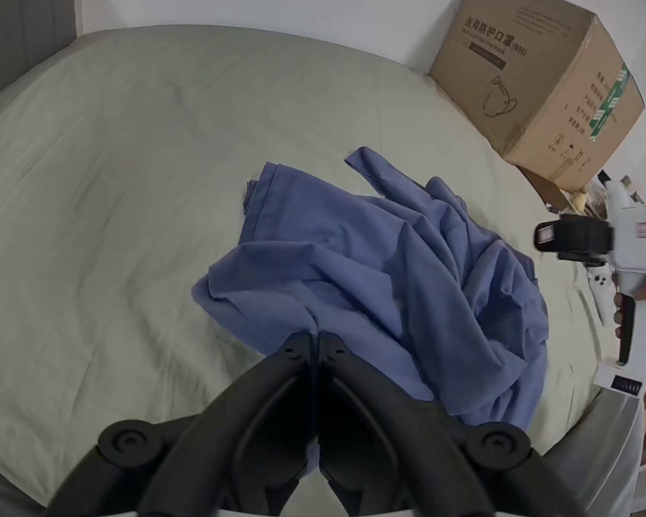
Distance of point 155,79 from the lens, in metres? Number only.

0.35

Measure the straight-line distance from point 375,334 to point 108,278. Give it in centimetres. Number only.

23

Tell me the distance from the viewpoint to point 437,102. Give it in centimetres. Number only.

65

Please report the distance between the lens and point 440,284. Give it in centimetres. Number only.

21

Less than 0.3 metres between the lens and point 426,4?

No.

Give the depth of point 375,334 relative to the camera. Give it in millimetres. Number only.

202

